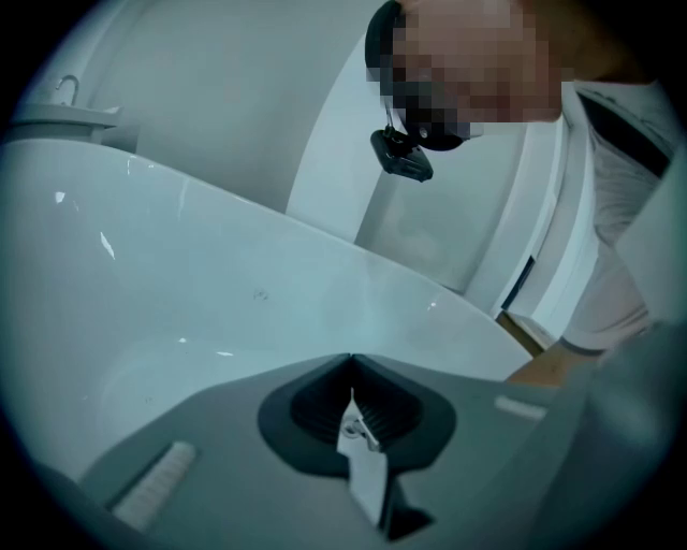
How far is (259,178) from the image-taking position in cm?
45.5

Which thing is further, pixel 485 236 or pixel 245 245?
pixel 485 236

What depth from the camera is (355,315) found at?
1.441 ft

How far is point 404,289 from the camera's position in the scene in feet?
1.442

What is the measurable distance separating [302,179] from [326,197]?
0.071 metres

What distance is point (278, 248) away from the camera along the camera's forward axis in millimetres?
349

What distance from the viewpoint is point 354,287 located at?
0.414 metres

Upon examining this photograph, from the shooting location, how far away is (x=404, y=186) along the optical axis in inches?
21.52

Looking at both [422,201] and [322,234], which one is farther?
[422,201]

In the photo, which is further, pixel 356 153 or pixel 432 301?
pixel 432 301

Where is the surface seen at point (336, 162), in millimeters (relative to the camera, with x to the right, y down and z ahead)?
(-23, -264, 336)

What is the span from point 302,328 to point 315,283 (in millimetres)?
133

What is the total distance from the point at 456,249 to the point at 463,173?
368mm

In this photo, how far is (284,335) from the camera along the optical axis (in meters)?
0.406

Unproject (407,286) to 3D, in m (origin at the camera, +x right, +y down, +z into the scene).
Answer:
(0.172, 0.032, 0.439)

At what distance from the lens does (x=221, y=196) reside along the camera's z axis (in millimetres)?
287

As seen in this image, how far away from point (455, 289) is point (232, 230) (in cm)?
107.5
